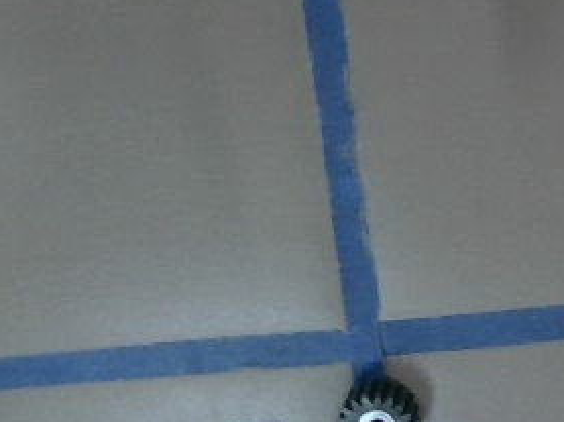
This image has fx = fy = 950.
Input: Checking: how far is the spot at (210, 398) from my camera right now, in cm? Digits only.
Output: 27.7
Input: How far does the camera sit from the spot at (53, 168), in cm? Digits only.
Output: 26.9
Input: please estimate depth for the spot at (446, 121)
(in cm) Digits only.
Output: 24.0
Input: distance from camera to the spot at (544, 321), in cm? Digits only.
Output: 24.9
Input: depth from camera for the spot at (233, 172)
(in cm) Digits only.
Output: 25.7
